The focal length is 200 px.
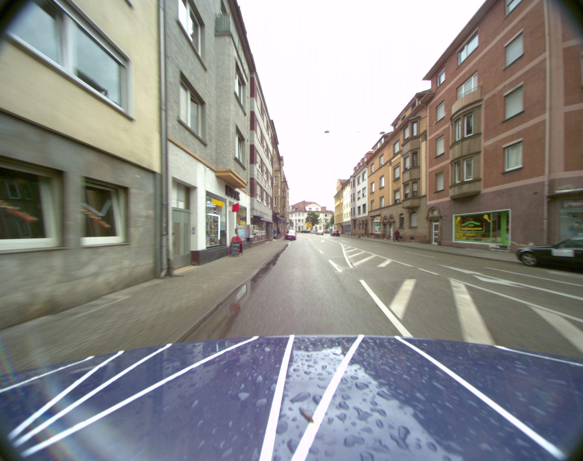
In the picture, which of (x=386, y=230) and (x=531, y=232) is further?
(x=386, y=230)

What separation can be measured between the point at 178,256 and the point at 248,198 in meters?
9.39

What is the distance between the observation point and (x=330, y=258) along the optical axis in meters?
12.1

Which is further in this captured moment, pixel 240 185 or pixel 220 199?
pixel 240 185

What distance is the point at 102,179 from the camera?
4.42 metres

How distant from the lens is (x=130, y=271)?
5144 mm

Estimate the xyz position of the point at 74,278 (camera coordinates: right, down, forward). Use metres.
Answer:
(-4.12, 0.85, 3.86)

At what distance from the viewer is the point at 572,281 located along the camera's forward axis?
6.90 metres

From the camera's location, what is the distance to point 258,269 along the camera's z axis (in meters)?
8.70

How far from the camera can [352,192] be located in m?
48.1

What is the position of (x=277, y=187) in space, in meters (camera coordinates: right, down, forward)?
(-2.29, -6.97, 31.46)

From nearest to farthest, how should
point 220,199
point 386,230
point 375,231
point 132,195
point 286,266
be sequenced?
1. point 132,195
2. point 286,266
3. point 220,199
4. point 386,230
5. point 375,231

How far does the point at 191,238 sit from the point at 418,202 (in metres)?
22.5

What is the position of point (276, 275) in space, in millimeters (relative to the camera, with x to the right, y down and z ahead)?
(-617, 1587, 7605)

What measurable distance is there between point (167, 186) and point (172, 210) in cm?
104

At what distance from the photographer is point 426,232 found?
21.0 m

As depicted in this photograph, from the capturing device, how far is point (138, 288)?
536cm

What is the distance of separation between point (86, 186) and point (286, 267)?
6934 mm

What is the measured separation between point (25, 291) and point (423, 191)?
25908mm

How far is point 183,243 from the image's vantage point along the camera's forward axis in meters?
7.85

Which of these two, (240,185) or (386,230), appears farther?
(386,230)

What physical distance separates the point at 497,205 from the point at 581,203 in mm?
3908

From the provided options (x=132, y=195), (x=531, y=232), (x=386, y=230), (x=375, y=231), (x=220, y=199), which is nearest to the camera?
(x=132, y=195)
